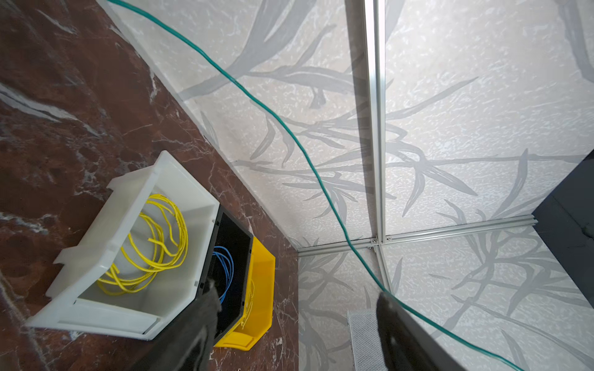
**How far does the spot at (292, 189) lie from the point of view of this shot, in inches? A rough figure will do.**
28 in.

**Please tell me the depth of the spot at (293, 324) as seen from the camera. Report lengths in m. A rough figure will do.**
0.76 m.

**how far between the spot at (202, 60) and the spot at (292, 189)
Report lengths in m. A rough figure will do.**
0.42 m.

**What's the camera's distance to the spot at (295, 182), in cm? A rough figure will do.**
67 cm.

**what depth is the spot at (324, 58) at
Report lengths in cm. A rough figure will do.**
40 cm.

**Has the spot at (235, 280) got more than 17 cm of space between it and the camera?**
Yes.

